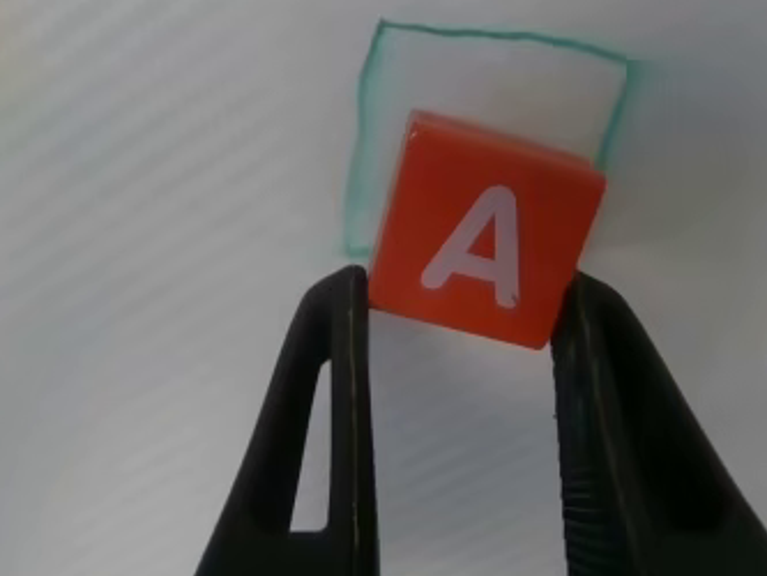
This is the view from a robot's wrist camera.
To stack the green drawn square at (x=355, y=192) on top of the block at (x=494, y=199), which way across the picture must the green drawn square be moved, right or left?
right

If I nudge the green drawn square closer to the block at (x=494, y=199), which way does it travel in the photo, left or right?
right

